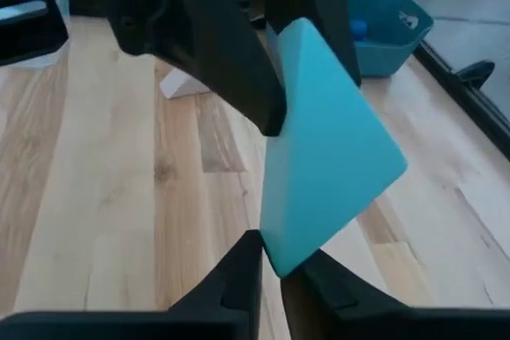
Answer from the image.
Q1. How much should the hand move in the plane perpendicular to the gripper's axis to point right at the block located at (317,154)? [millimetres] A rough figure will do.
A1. 9mm right and 34mm up should do it.

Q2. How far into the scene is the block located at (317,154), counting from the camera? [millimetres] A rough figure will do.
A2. About 83mm.

